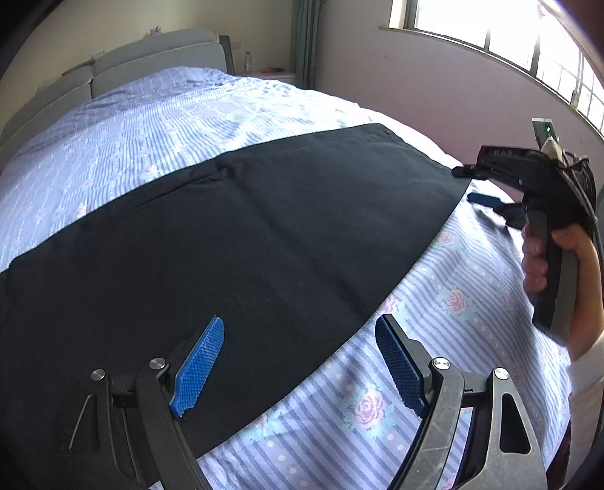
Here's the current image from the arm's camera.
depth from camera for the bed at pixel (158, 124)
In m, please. I'd say 0.331 m.
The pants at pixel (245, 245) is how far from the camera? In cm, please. About 15.1 cm from the camera.
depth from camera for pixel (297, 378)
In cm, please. Estimated at 10.4 cm.
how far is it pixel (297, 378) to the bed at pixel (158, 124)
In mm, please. Looks like 467 mm.
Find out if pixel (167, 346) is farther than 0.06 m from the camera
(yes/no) yes
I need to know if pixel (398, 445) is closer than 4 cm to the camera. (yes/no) no
